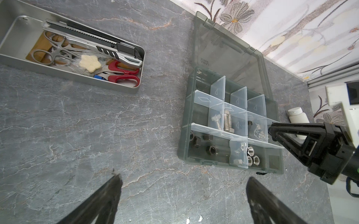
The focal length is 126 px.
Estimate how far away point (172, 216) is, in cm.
23.3
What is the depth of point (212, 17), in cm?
42.3
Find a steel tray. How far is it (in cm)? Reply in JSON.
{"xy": [133, 90], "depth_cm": 23.1}
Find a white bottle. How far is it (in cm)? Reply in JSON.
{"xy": [298, 116], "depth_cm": 45.0}
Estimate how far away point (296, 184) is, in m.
0.42
